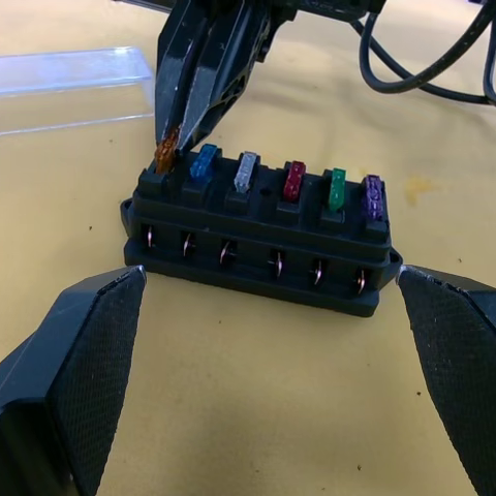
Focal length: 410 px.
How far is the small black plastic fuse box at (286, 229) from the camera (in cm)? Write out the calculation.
Actual span ≈ 10.3 cm
Endpoints: (132, 197), (397, 252)
Span in the image = √((397 − 132)² + (252 − 197)²) = 271 px
Distance = focal length × actual span / span in the image = 410 × 10.3 / 271 = 15.6 cm
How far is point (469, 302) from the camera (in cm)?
7.4
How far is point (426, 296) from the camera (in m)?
0.089
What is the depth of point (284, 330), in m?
0.149
